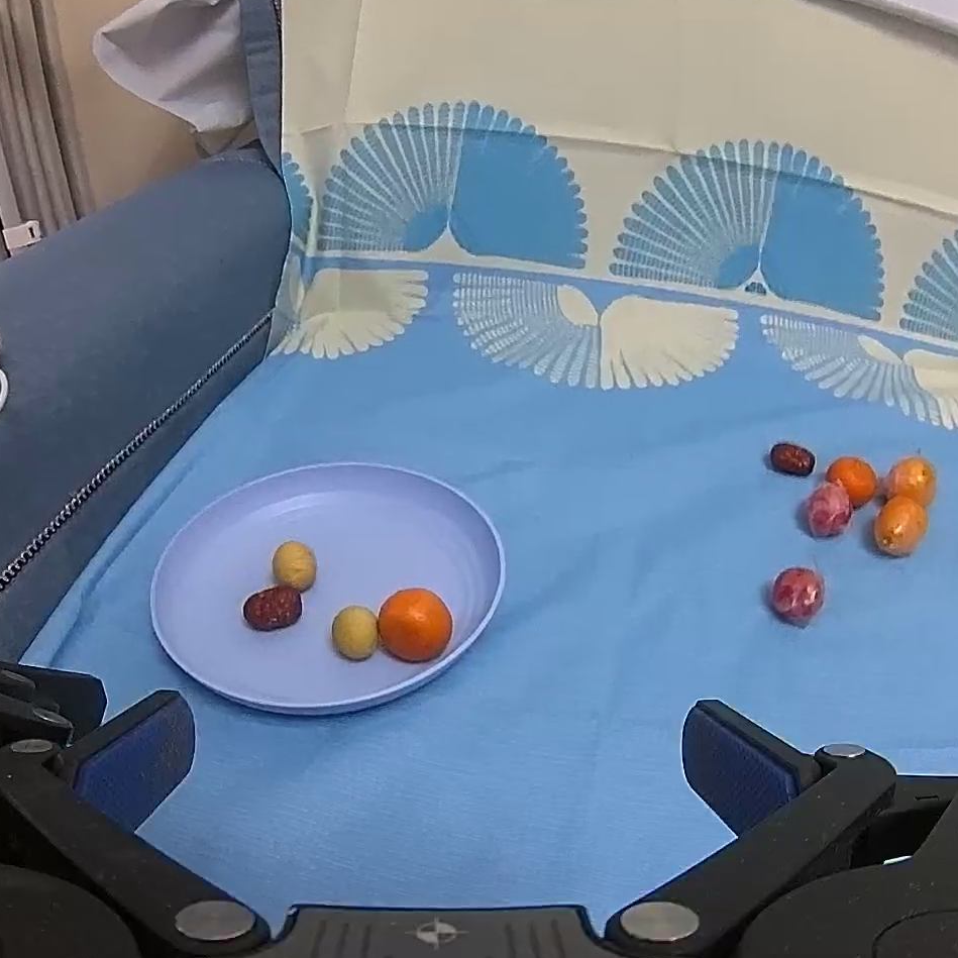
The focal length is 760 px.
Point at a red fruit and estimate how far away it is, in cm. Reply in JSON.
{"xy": [795, 593], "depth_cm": 38.4}
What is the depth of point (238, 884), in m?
0.293
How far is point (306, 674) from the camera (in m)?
0.382
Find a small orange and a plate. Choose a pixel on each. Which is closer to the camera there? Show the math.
Small orange: pixel (414, 620), depth: about 37.4 cm
Plate: pixel (381, 528), depth: about 46.8 cm
Depths: 37.4 < 46.8
Closer: small orange
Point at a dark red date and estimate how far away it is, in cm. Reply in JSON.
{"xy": [269, 611], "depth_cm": 40.1}
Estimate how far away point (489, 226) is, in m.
0.694
